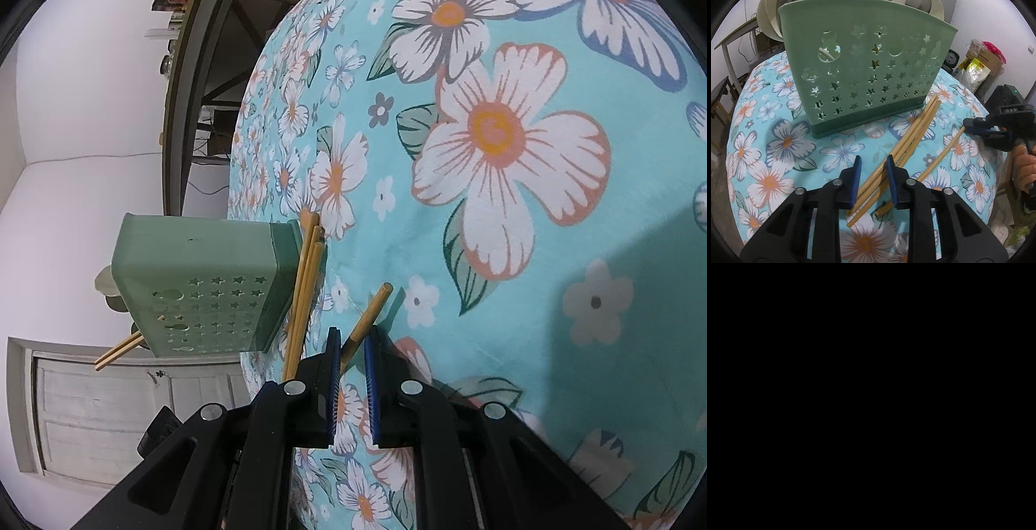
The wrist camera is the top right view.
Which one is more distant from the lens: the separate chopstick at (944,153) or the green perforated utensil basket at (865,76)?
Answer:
the separate chopstick
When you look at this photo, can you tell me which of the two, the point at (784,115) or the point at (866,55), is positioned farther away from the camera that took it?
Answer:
the point at (784,115)
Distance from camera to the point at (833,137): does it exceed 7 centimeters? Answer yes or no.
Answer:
yes
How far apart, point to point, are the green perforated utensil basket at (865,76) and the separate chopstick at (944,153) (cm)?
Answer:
~13.4 centimeters
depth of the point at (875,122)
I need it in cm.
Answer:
~15.9 centimeters
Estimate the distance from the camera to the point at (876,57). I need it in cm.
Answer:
~9.6 centimeters
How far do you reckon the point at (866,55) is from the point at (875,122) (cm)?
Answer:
~8.7 centimeters
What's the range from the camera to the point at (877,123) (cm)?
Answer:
~16.0 centimeters
